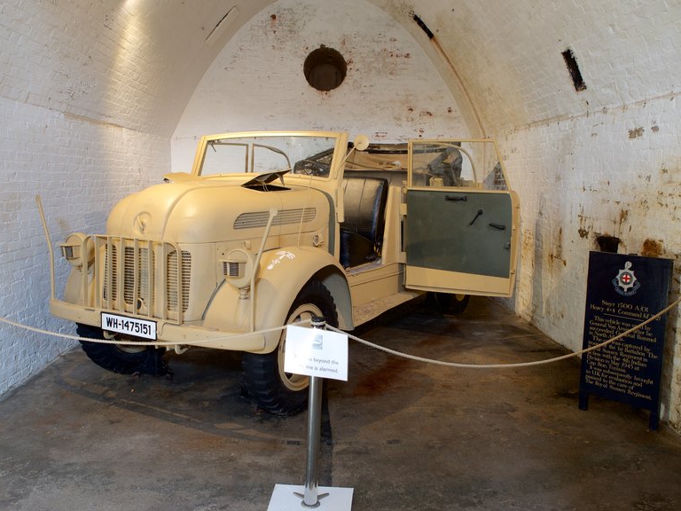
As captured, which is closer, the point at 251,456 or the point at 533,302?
the point at 251,456

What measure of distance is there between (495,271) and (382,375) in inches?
57.6

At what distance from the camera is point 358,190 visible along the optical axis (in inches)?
225

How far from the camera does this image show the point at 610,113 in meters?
4.64

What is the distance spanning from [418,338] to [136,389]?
275 cm

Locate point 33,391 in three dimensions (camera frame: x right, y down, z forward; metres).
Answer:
(-2.28, 1.01, 4.24)

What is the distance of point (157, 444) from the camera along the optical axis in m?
3.44

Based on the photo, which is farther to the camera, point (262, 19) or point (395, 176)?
point (262, 19)

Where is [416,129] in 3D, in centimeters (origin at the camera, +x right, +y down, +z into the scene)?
(108, -179, 813)

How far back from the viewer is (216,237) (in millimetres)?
3626

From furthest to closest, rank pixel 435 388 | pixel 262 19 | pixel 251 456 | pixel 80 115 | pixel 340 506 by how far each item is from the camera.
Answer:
pixel 262 19 > pixel 80 115 > pixel 435 388 > pixel 251 456 > pixel 340 506

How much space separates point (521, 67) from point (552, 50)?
741 millimetres

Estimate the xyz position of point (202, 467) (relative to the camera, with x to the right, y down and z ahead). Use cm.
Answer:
(-76, 118, 316)

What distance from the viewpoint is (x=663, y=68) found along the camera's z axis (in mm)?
3776

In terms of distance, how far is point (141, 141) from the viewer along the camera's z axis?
268 inches

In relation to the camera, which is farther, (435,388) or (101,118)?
(101,118)

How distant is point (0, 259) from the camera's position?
4.17 m

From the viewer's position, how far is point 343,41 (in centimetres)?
807

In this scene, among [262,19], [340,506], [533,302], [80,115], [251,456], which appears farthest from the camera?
[262,19]

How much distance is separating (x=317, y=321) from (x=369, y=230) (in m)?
2.93

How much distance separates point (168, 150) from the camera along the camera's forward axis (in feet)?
25.5

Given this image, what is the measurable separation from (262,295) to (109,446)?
4.16 ft

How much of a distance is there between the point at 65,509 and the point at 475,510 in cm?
198
